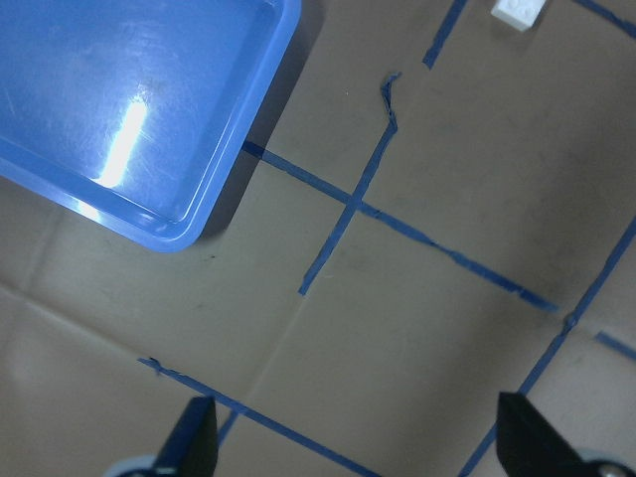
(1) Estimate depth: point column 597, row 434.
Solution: ~46.3 cm
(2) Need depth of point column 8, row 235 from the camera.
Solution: ~45.1 cm
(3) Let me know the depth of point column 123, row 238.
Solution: ~44.6 cm
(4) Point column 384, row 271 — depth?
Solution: ~44.1 cm
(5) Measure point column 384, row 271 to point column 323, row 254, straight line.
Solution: ~6.0 cm
